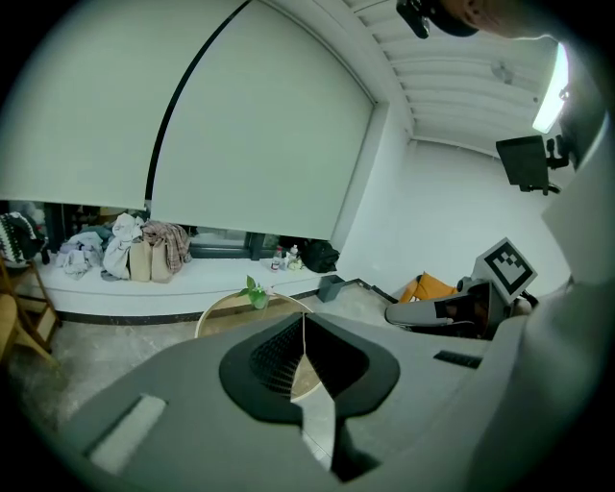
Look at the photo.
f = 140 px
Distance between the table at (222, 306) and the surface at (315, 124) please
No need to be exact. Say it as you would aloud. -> One hundred forty-eight centimetres.
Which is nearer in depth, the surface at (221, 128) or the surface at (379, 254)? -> The surface at (221, 128).
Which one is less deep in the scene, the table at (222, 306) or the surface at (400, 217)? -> The table at (222, 306).
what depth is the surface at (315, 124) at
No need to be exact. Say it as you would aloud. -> One hundred four centimetres.
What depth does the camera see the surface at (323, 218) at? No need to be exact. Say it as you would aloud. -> One hundred fifty-five centimetres.
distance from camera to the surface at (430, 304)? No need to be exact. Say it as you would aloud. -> Thirteen centimetres.
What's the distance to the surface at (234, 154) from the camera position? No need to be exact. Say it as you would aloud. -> Eighty-one centimetres.
